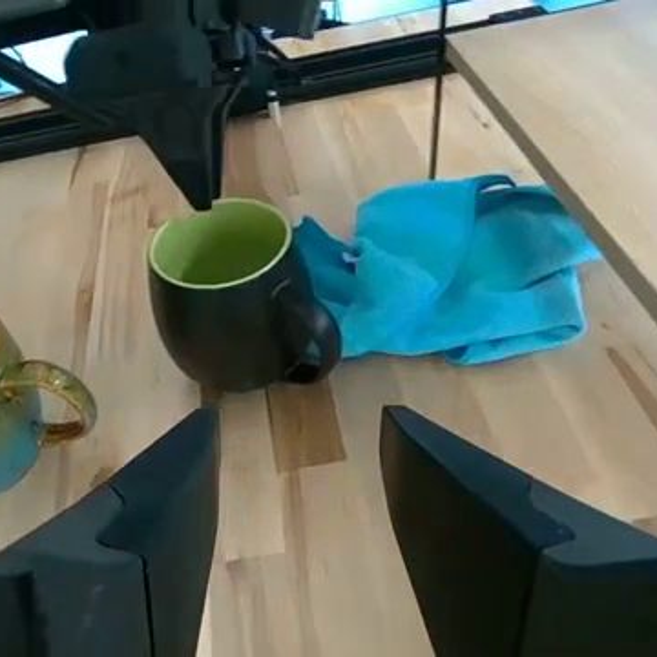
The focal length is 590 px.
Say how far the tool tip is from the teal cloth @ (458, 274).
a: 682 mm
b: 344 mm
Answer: b: 344 mm
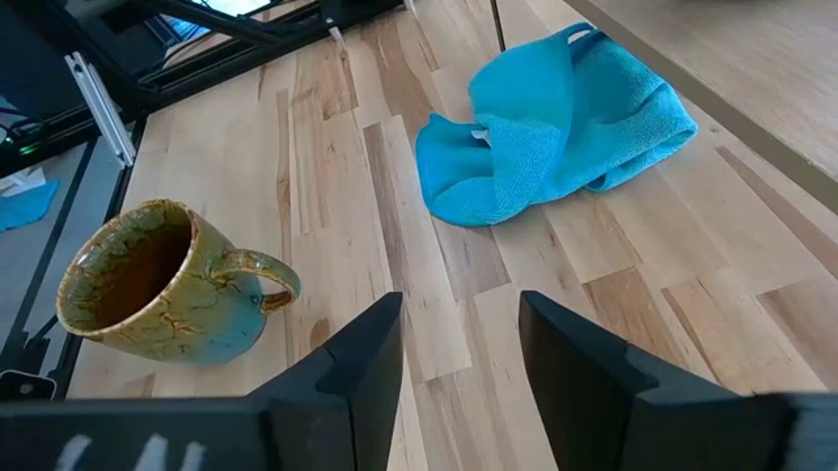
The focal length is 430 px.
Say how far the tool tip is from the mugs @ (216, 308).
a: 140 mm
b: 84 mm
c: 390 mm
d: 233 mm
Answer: d: 233 mm
